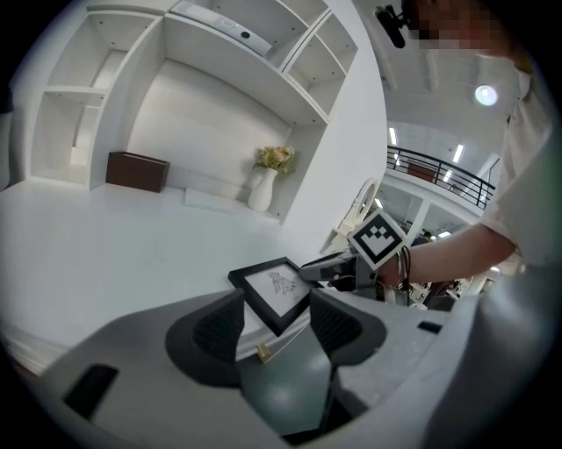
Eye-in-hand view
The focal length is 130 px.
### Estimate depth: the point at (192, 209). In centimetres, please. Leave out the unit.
36.0

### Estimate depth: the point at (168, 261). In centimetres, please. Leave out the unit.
15.9

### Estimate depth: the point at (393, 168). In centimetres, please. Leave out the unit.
311.5

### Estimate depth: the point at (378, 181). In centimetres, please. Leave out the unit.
172.0

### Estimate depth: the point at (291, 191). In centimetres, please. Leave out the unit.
59.2

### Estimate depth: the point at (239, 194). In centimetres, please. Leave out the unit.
65.2

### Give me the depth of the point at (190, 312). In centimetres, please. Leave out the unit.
6.0

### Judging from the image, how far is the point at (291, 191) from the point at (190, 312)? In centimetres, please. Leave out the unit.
57.6

